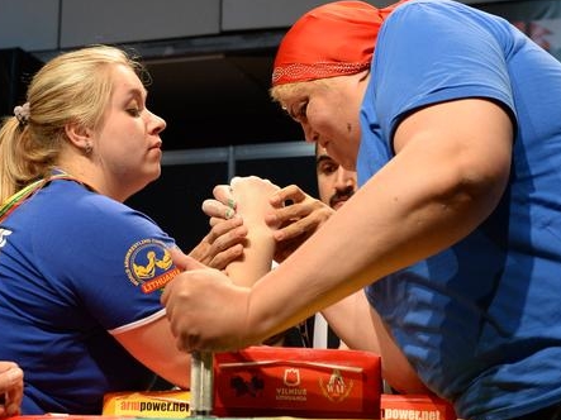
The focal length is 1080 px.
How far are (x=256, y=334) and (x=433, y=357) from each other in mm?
233

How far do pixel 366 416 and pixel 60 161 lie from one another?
963 mm

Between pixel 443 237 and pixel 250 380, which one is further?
pixel 250 380

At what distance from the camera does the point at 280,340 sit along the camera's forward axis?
7.28 feet

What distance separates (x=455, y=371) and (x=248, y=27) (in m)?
3.51

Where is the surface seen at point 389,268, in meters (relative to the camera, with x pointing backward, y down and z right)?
(-1.08, 0.06, 0.11)

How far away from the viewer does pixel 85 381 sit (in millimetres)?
1628

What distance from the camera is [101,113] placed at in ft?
6.81

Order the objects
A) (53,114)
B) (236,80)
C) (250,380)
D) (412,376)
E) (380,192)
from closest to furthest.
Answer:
(380,192) → (250,380) → (412,376) → (53,114) → (236,80)

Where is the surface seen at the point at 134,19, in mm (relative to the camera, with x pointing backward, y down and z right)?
(-4736, -841, -642)

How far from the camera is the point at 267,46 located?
456 centimetres

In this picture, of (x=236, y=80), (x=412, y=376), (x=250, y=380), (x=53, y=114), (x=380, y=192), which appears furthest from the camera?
(x=236, y=80)

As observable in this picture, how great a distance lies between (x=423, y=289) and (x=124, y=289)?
1.74ft

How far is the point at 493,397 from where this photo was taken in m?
1.16

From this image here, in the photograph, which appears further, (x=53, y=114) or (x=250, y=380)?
(x=53, y=114)

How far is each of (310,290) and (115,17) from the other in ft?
12.7

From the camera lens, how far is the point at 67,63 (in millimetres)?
2135

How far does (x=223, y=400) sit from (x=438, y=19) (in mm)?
523

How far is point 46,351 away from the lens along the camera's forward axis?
5.21 ft

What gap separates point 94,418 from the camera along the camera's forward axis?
3.89 ft

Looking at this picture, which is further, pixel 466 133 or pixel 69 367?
pixel 69 367

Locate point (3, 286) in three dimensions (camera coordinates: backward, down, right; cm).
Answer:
(-160, 11, -41)

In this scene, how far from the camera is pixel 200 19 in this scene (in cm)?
466
